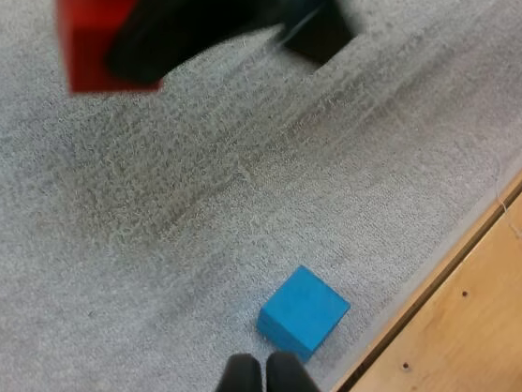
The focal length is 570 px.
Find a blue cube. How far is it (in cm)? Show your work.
Pixel: (304, 309)
Opposite edges: (274, 293), (326, 337)
Size in pixels = √((326 − 274)² + (337 − 293)²) = 68 px
Physical size ≈ 4.0 cm
Depth = focal length × physical size ÷ size in pixels = 570 × 4.0 ÷ 68 = 33.5 cm
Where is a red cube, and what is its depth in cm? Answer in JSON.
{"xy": [92, 39], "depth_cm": 21.5}
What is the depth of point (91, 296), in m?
0.382
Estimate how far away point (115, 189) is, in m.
0.418
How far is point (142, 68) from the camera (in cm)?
21.8
